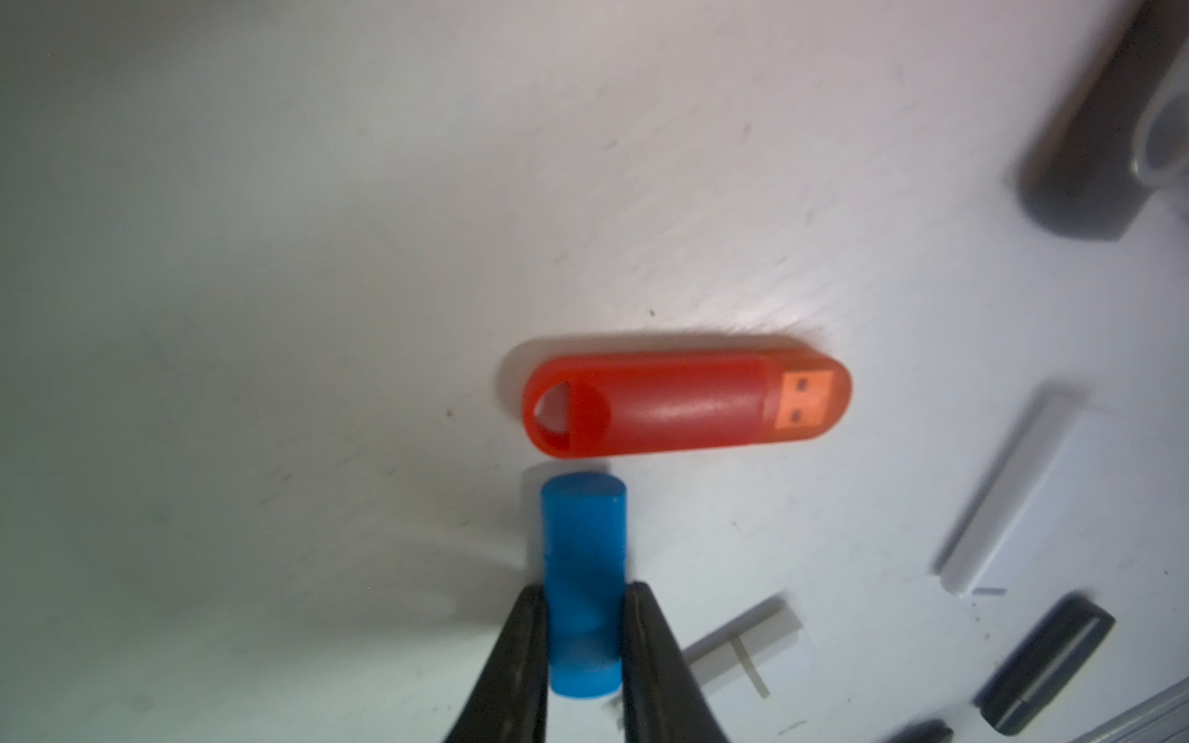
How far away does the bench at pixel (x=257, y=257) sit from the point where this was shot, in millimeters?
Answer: 62 mm
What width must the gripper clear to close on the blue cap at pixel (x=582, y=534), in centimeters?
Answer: 1.7 cm
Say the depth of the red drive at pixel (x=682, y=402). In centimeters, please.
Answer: 7.5 cm
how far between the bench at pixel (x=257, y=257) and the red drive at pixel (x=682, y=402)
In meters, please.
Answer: 0.070 m
